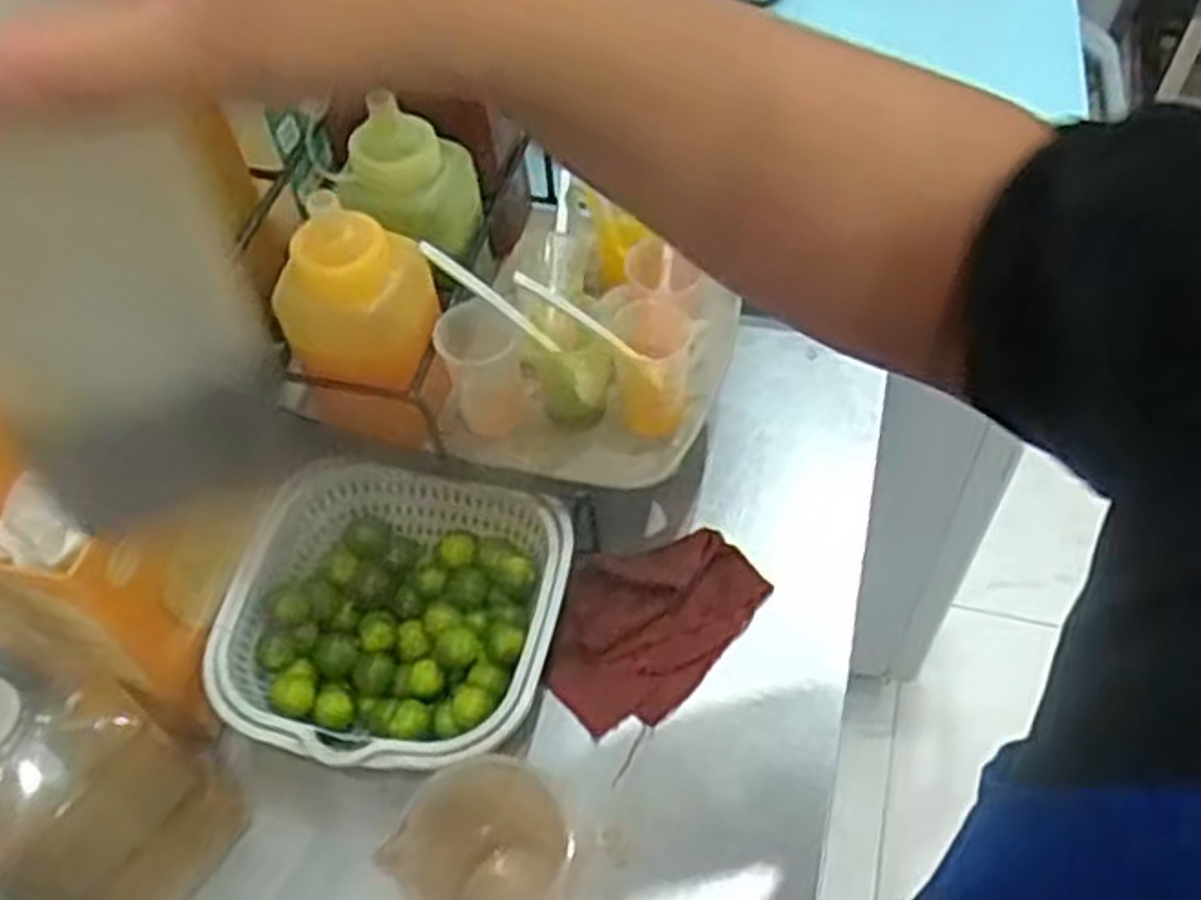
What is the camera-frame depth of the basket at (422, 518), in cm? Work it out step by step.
Edge pixels: (212, 623), (557, 623)
True size across the line of sight ≈ 23.0 cm
Size in the image = 557 − 212 = 345 px
Focal length ≈ 1090 px
Depth = focal length × true size ÷ size in the image = 1090 × 23.0 ÷ 345 = 72.7 cm
